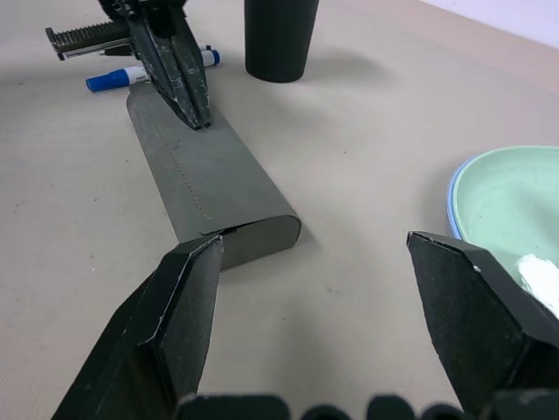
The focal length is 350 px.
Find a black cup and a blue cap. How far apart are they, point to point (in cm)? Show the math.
Black cup: pixel (278, 25), depth ≈ 27.6 cm
Blue cap: pixel (117, 79), depth ≈ 27.2 cm
Offset across the image ≈ 13.5 cm
Depth offset = 27.6 − 27.2 = 0.4 cm
Straight-line distance = √(offset across the image² + depth offset²) = √(13.5² + 0.4²) = 13.5 cm
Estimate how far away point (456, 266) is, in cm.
7.8
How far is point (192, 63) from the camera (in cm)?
20.3
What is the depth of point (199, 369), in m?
0.08
